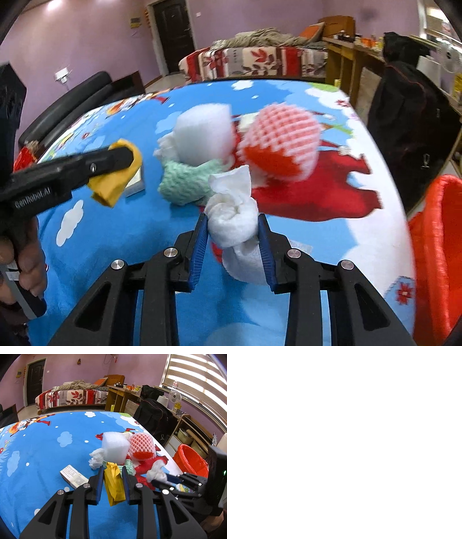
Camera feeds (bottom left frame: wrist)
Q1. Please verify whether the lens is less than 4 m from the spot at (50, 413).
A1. yes

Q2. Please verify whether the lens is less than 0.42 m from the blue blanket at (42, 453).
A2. yes

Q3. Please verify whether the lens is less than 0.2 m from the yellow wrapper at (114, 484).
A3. yes

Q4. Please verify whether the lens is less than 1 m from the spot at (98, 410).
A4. no

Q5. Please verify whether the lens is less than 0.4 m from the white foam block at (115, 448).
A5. yes

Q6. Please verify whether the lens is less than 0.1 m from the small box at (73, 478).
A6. no

